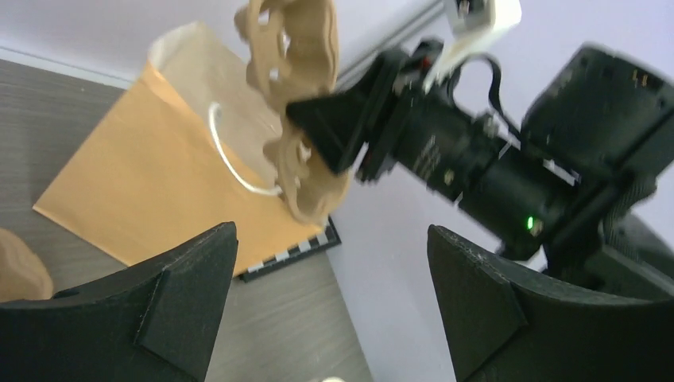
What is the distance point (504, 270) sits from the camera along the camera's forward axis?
0.094 metres

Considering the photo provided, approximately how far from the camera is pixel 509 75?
24.92 inches

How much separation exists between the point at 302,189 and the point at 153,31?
405mm

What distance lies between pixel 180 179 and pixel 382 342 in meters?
0.601

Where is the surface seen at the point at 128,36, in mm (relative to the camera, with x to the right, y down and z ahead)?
(-315, -237, 513)

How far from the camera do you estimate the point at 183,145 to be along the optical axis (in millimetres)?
306

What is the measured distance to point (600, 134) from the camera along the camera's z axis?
0.584 ft

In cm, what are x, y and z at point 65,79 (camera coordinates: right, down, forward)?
(-39.0, -16.4, 48.8)

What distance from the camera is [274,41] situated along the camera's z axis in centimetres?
29.5

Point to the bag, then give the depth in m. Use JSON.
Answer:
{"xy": [142, 183], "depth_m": 0.341}

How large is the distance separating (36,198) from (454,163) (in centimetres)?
46.5

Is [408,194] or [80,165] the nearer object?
[80,165]

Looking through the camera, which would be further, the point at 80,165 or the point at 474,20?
the point at 80,165

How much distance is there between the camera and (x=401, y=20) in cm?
70.3

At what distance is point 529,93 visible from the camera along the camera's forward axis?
24.18 inches

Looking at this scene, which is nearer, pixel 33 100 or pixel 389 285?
pixel 33 100

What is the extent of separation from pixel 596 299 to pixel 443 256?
6.2cm

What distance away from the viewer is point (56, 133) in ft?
1.464
